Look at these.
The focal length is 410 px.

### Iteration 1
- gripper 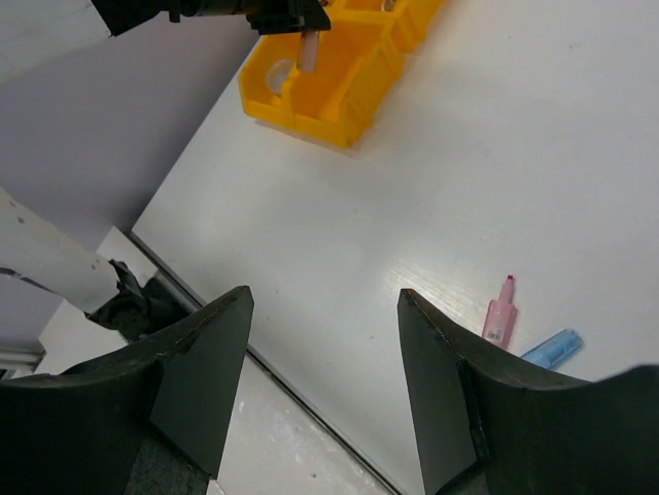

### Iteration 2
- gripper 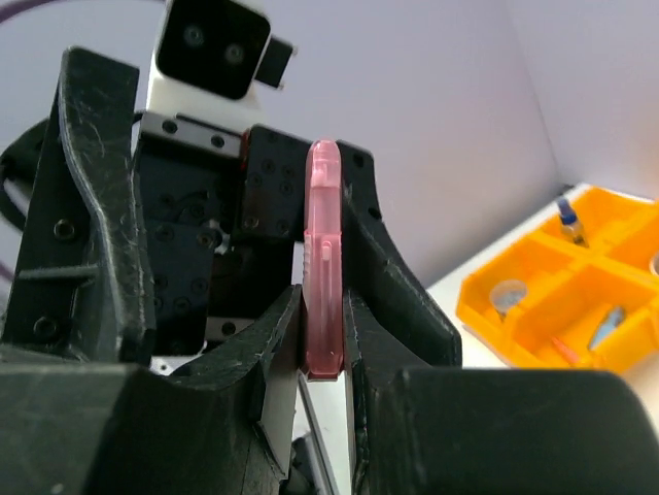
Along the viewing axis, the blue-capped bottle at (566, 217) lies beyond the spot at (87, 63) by 47.8 centimetres.
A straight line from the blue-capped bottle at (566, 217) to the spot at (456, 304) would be 23.9 centimetres long.
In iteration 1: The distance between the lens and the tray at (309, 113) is 64.8 centimetres.
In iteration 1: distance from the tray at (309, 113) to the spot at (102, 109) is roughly 37.7 centimetres
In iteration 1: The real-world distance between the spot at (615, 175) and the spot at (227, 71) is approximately 73.6 centimetres.
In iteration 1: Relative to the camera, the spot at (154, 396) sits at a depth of 7.3 centimetres.
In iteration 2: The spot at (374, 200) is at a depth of 18.4 centimetres.
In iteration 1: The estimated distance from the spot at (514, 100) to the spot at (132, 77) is 64.3 centimetres.
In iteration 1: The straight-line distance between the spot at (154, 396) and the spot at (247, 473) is 50.6 centimetres.
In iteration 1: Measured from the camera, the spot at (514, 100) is 51.1 centimetres away.
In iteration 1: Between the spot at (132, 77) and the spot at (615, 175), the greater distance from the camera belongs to the spot at (132, 77).
